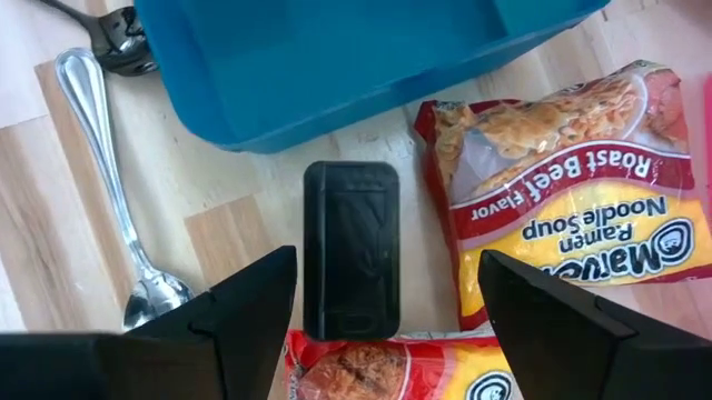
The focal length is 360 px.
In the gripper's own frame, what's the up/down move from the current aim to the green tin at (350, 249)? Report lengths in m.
0.006 m up

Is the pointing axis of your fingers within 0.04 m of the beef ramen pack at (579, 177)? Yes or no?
no

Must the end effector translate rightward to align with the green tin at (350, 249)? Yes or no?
no

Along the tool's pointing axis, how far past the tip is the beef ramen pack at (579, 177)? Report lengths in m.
0.058 m

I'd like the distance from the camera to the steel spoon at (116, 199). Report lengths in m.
0.183 m

